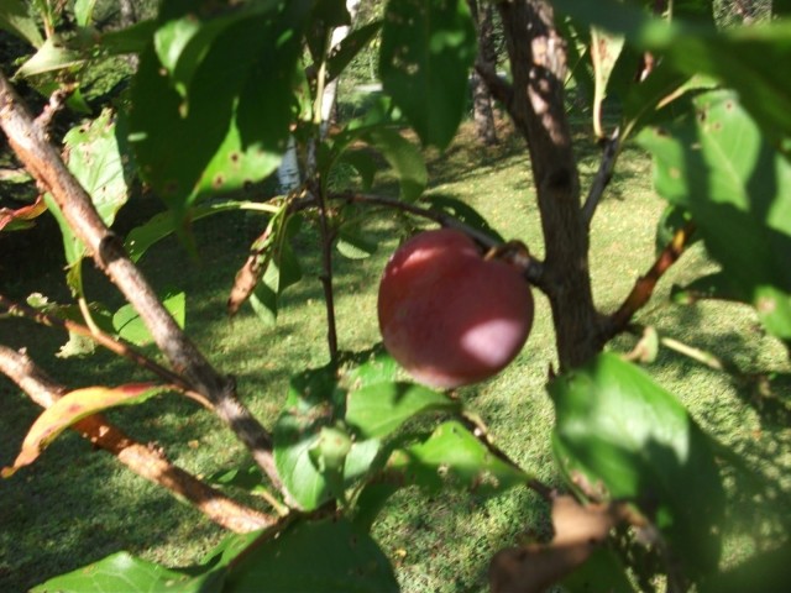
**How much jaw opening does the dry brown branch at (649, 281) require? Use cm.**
0.5 centimetres

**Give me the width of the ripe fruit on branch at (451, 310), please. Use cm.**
5.0 centimetres

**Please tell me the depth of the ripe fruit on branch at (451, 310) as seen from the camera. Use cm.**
37.9 centimetres

